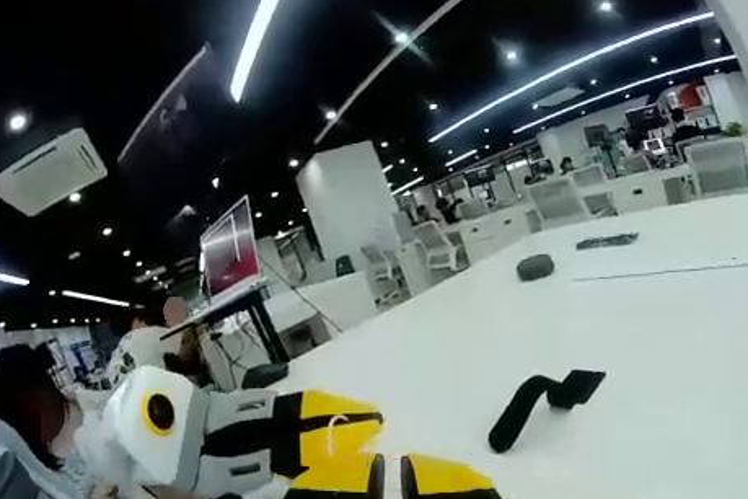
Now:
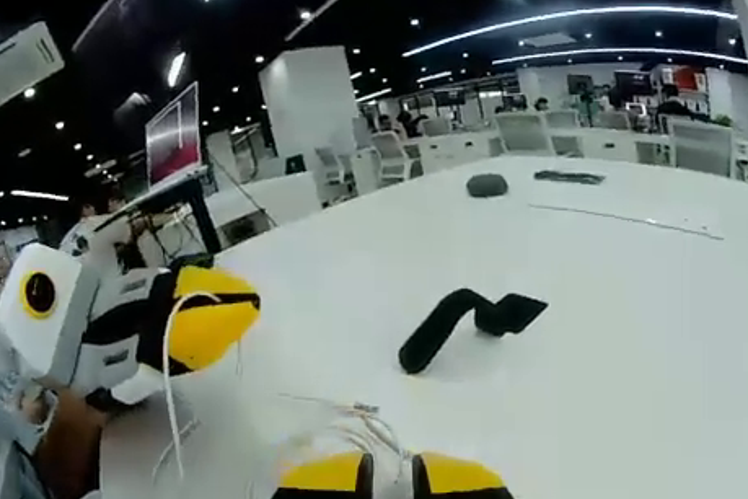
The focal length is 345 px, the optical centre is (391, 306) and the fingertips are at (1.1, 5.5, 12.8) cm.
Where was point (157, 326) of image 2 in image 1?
[290, 443]
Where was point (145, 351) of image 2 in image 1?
[281, 464]
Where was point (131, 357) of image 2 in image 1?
[264, 469]
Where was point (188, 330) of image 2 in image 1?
[318, 444]
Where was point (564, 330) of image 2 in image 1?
[629, 397]
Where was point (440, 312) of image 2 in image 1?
[518, 399]
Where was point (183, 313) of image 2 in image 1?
[315, 431]
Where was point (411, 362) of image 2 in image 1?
[499, 443]
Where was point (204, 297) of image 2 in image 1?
[335, 418]
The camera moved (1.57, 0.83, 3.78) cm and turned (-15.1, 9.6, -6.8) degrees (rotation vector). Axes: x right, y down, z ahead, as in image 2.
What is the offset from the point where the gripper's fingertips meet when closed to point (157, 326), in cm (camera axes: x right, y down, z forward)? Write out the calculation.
In image 1: (290, 443)
Lens distortion: too large to triangulate
Depth by eye ≈ 14.5 cm
Right of the camera ≈ -11.9 cm
Down from the camera ≈ 1.0 cm
Offset = (right, down, depth) − fingertips = (-11.9, 1.0, 14.5) − (1.1, 5.5, 12.8) = (-13.0, -4.5, 1.7) cm
Between the fingers? no
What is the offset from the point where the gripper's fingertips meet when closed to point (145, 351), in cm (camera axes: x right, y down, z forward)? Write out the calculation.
In image 1: (281, 464)
Lens distortion: too large to triangulate
Depth by eye ≈ 13.9 cm
Right of the camera ≈ -12.3 cm
Down from the camera ≈ 2.2 cm
Offset = (right, down, depth) − fingertips = (-12.3, 2.2, 13.9) − (1.1, 5.5, 12.8) = (-13.4, -3.3, 1.1) cm
Between the fingers? no
